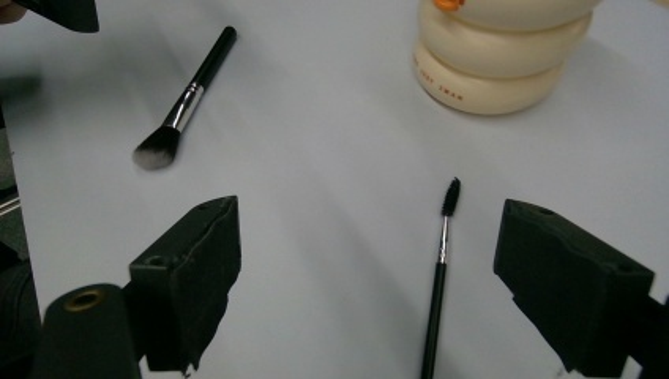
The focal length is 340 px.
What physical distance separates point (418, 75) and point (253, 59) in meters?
0.145

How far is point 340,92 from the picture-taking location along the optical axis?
268 mm

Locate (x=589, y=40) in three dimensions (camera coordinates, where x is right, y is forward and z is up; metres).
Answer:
(0.199, 0.265, 0.116)

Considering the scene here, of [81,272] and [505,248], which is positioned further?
[81,272]

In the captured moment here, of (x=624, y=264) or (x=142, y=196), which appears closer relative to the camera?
(x=624, y=264)

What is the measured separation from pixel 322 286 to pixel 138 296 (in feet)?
0.460

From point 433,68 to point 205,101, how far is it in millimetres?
180

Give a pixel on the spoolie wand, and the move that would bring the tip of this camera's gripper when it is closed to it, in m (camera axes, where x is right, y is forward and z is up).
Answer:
(437, 267), offset (0.049, 0.078, -0.037)

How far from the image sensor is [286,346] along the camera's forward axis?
0.597ft

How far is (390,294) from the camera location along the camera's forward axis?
0.189m

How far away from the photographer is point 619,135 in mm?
220

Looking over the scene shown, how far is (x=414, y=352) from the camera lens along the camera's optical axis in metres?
0.173

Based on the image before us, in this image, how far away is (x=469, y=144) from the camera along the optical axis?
0.230 metres

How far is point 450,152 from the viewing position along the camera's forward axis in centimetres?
22.9

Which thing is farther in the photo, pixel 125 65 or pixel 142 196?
pixel 125 65

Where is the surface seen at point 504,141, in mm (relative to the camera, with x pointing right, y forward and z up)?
(114, 228, 32)

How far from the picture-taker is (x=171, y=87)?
0.295 metres

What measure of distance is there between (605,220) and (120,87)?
1.234 feet
